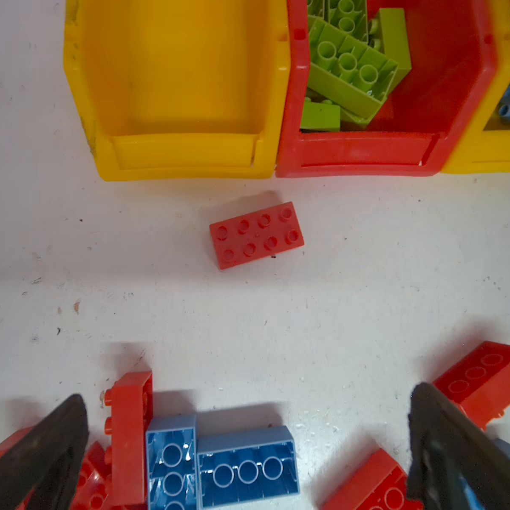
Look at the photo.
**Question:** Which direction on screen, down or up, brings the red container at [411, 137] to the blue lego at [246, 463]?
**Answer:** down

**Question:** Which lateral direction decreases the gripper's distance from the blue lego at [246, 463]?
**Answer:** right

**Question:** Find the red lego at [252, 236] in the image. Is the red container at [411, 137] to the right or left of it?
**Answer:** right

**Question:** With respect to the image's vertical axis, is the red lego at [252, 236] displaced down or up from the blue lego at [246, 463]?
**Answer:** up

